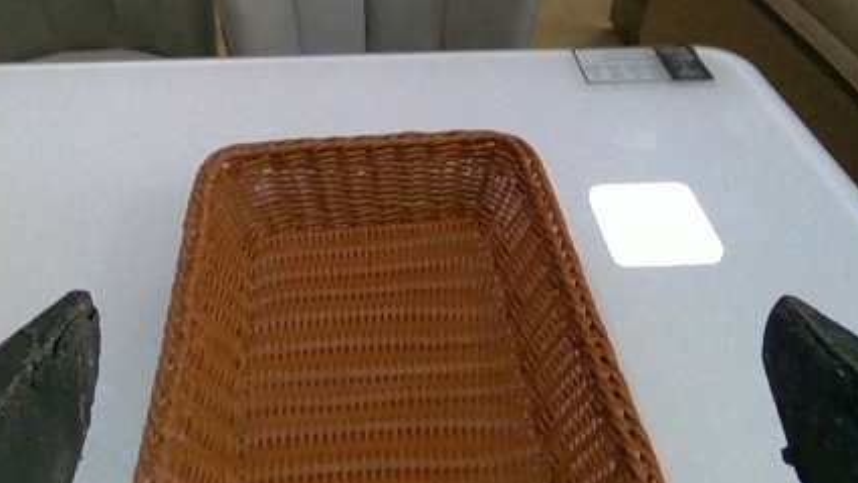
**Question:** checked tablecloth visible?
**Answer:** No

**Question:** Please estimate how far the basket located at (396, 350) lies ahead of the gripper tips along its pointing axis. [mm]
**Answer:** Around 299 millimetres

